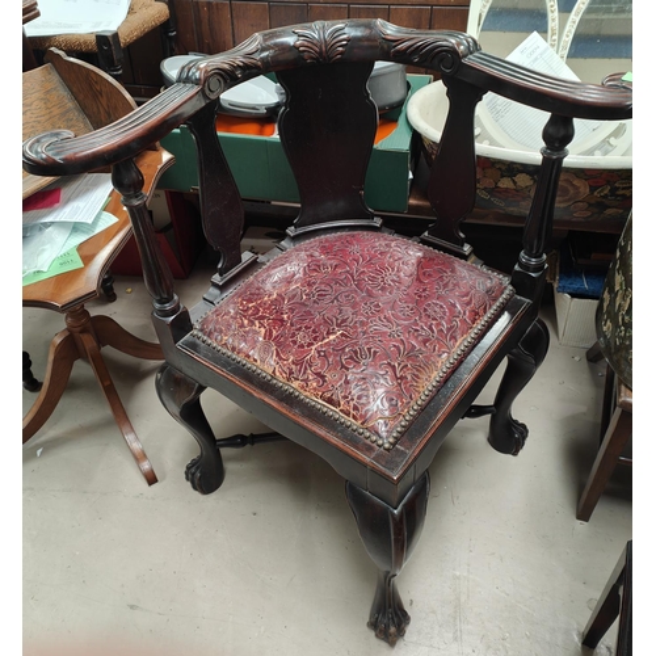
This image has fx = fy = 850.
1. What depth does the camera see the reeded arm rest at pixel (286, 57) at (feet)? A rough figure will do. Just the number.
4
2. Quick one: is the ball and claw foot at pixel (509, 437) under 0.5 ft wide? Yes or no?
Yes.
